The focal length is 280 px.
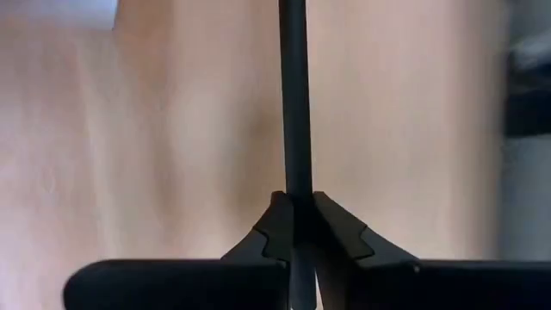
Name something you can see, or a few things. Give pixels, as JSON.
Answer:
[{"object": "thin dark stick", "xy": [295, 95]}]

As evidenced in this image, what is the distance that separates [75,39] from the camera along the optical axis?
0.124 metres

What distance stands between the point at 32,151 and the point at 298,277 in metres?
0.132

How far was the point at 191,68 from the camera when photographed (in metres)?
0.130

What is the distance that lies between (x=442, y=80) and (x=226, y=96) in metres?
0.110

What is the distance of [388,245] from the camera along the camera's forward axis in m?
0.064

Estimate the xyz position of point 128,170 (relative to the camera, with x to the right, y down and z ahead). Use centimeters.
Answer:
(-7.1, 0.6, 13.2)

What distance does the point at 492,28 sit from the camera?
0.464 ft

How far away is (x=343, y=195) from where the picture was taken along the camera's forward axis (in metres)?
0.144

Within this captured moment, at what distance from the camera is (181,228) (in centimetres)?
13.7

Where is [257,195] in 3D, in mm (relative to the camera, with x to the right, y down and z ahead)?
(-10, 19, 139)

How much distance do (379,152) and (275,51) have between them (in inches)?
2.86

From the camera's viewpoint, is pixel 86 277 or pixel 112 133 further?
pixel 112 133

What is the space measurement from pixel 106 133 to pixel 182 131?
0.114 feet

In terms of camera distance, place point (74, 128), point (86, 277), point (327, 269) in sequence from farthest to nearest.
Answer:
point (74, 128), point (327, 269), point (86, 277)

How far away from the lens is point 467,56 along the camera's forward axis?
14.2cm

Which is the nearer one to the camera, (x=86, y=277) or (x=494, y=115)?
(x=86, y=277)

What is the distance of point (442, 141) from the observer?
0.479 feet
